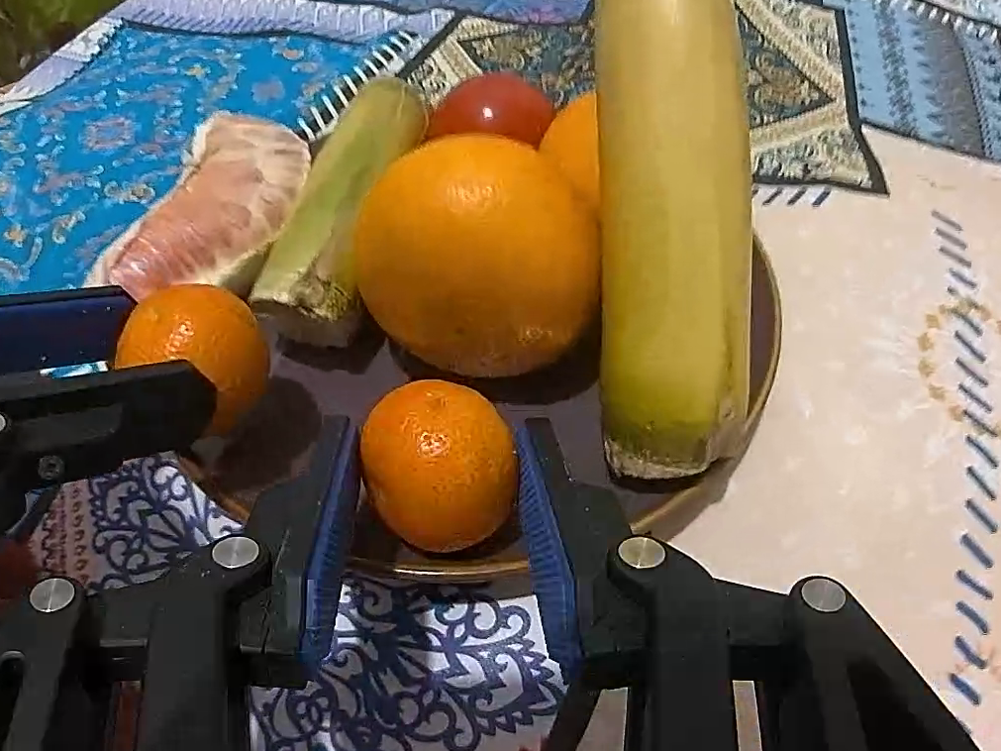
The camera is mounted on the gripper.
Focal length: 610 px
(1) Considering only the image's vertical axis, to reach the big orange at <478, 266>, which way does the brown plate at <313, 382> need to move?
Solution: Up.
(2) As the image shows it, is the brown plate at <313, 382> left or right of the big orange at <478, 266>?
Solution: Left.
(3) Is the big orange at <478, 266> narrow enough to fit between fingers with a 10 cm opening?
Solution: Yes.
